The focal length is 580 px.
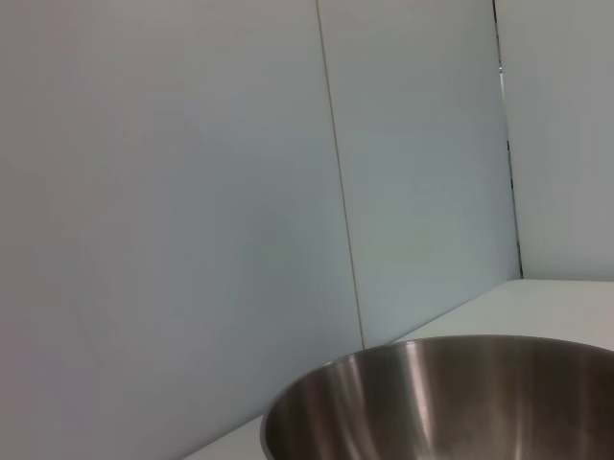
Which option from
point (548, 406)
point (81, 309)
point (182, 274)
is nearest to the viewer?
point (548, 406)

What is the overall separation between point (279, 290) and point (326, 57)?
0.256 m

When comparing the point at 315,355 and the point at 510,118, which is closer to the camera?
the point at 315,355

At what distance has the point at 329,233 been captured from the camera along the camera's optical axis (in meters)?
0.629

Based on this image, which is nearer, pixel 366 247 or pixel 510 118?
pixel 366 247

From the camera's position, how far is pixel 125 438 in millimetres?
461

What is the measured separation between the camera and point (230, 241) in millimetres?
536

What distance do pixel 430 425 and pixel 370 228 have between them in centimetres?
30.6

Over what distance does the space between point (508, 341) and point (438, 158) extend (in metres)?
0.410

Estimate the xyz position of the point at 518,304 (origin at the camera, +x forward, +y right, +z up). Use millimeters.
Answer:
(769, 284, -94)

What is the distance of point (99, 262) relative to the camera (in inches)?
17.67

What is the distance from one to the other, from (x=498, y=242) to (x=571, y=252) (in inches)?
3.95

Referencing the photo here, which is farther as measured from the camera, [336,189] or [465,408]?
[336,189]

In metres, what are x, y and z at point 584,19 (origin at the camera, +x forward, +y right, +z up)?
(0.775, 0.373, 0.281)

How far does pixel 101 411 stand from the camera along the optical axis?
449 millimetres

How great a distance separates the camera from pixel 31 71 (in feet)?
1.366

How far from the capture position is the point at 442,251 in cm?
77.8

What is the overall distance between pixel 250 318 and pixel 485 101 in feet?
1.692

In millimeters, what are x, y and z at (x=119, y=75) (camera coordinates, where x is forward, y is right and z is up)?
(462, -142, 124)

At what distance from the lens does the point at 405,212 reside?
2.369 feet

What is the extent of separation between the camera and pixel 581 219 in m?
0.834

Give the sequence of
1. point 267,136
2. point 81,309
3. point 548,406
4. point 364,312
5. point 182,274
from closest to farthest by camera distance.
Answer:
point 548,406 → point 81,309 → point 182,274 → point 267,136 → point 364,312

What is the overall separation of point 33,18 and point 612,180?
717 mm
